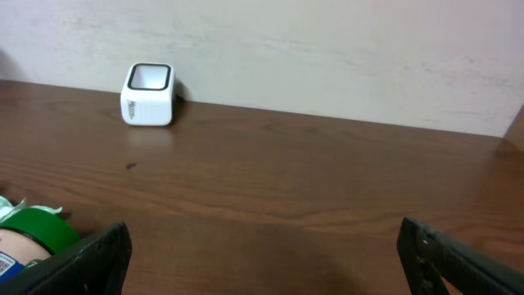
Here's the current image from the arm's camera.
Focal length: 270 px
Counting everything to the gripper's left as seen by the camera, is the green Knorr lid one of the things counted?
yes

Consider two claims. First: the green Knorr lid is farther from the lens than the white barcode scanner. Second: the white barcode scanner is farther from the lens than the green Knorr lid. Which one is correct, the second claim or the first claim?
the second claim

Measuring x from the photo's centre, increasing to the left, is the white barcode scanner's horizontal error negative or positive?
positive

